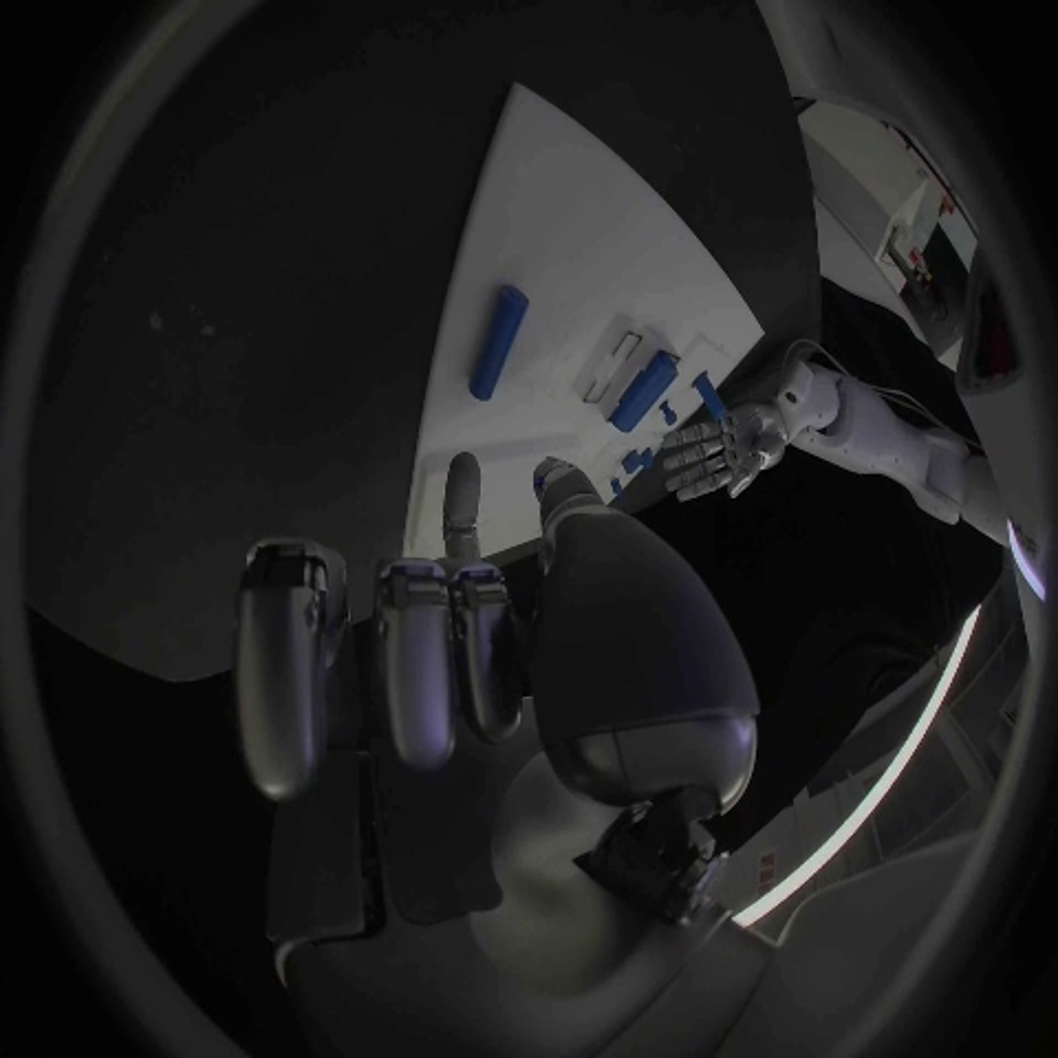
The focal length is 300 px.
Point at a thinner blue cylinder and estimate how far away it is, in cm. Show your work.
Position in the image: (508, 314)
Opposite edges: (479, 400), (516, 289)
Span in pixels = √((516 − 479)² + (400 − 289)²) = 117 px
True span ≈ 5.0 cm
Depth = focal length × true span ÷ span in pixels = 300 × 5.0 ÷ 117 = 12.8 cm
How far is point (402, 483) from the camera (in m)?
0.22
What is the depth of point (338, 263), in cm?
8.2
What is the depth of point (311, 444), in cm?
14.4
